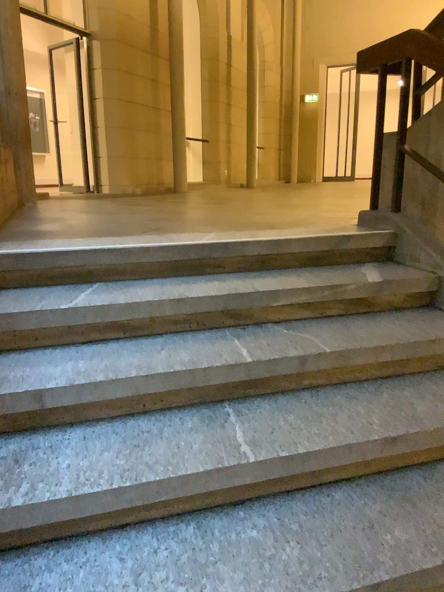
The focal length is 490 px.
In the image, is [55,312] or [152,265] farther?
[152,265]

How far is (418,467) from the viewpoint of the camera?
1553 mm

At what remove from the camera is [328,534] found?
1.27 metres

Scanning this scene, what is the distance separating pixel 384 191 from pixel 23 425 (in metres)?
2.13

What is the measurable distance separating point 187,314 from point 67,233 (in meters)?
0.89

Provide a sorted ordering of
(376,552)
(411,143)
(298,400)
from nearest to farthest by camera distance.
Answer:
(376,552) < (298,400) < (411,143)

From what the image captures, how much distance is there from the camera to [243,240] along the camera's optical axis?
226 centimetres

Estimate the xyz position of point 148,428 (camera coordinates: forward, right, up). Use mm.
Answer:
(1503, -223, -422)

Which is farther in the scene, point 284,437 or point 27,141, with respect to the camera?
point 27,141

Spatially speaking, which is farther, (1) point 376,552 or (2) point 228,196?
(2) point 228,196

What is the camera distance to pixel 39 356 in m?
1.67

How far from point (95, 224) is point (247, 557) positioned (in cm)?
203

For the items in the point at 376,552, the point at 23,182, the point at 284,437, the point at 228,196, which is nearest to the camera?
the point at 376,552

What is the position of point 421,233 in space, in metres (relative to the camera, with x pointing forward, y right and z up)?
(2.37, 0.96, 0.27)

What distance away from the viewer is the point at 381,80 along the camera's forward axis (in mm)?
2508

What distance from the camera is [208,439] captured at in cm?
144

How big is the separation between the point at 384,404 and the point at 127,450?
86cm

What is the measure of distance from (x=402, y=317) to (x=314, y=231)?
656 mm

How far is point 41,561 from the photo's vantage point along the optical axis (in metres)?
1.19

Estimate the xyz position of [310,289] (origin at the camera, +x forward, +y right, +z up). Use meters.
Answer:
(2.04, 0.37, 0.00)

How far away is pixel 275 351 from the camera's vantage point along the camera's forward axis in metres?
1.70

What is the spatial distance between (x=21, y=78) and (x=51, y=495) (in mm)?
4048

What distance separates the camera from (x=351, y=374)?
178 cm
